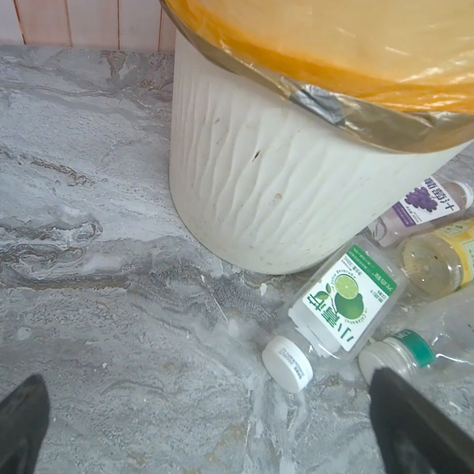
Measured against the claw, the yellow-labelled bottle at <463, 253> lies right.
The gap from the gripper tips to the white-label bottle at <356, 285> is around 25.5 centimetres.
